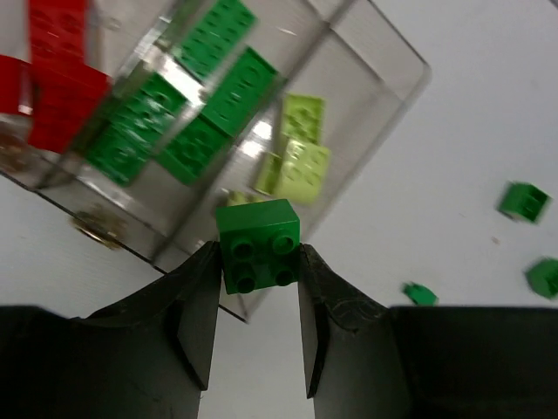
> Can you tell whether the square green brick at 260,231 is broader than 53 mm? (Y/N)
N
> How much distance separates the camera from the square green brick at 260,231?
13.1 cm
